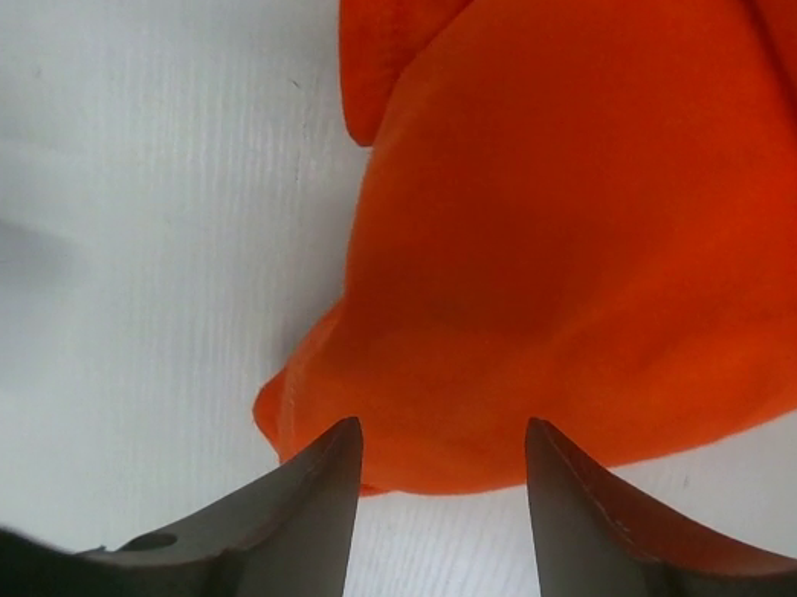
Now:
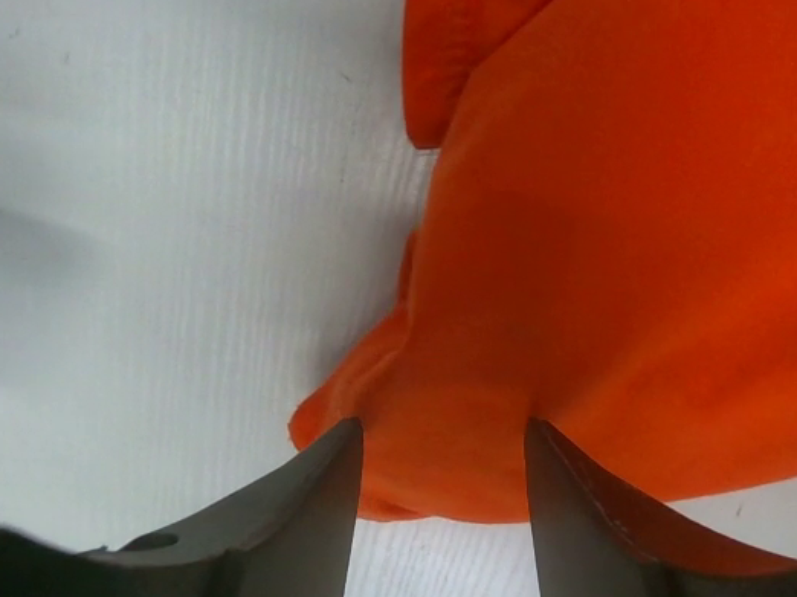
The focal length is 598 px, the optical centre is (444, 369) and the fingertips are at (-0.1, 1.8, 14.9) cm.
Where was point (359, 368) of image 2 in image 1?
[313, 352]
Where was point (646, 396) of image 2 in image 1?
[568, 362]
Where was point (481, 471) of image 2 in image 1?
[424, 437]
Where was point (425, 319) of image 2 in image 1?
[367, 303]
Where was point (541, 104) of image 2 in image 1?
[454, 97]
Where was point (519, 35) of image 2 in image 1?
[441, 38]
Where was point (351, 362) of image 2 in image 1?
[306, 347]
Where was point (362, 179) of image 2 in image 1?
[315, 176]
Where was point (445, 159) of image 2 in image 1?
[377, 152]
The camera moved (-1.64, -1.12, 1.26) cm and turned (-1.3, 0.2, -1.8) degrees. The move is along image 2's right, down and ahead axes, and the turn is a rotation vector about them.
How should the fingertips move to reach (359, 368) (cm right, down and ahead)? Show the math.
In image 1: (313, 352)
Lens distortion: small
With the camera's turn undone = (313, 352) rotated by (1.3, -0.2, 1.8) degrees = (311, 334)
Disparity in x = 311 − 359 = -48 px
Pixels from centre = 311 − 444 = -133 px
Depth = (focal length × move right − pixels from centre × move ahead) / disparity = (598 × (-1.64) − (-133) × 1.26) / (-48) = (-980.72 − (-167.58)) / (-48) = -813.14 / (-48) = 16.9 cm
Right of the camera = (x − centre x) × depth / focal length = (359 − 444) × 16.9 / 598 = -2.4 cm
Down from the camera = (y − centre y) × depth / focal length = (368 − 369) × 16.9 / 598 = 0.0 cm
Offset = (right, down, depth) − fingertips = (-2.4, 0.0, 16.9) − (-0.1, 1.8, 14.9) = (-2.3, -1.8, 2.0) cm
Would the fingertips close on that exact spot? no
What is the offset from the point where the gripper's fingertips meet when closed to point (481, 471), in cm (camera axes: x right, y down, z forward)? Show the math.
In image 1: (424, 437)
Lens distortion: small
With the camera's turn undone = (424, 437) rotated by (1.3, -0.2, 1.8) degrees = (420, 423)
Disparity in x = 420 − 481 = -61 px
Pixels from centre = 420 − 444 = -24 px
Depth = (focal length × move right − pixels from centre × move ahead) / disparity = (598 × (-1.64) − (-24) × 1.26) / (-61) = (-980.72 − (-30.24)) / (-61) = -950.48 / (-61) = 15.6 cm
Right of the camera = (x − centre x) × depth / focal length = (481 − 444) × 15.6 / 598 = 1.0 cm
Down from the camera = (y − centre y) × depth / focal length = (471 − 369) × 15.6 / 598 = 2.7 cm
Offset = (right, down, depth) − fingertips = (1.0, 2.7, 15.6) − (-0.1, 1.8, 14.9) = (1.1, 0.9, 0.7) cm
Would the fingertips close on that exact spot? maybe
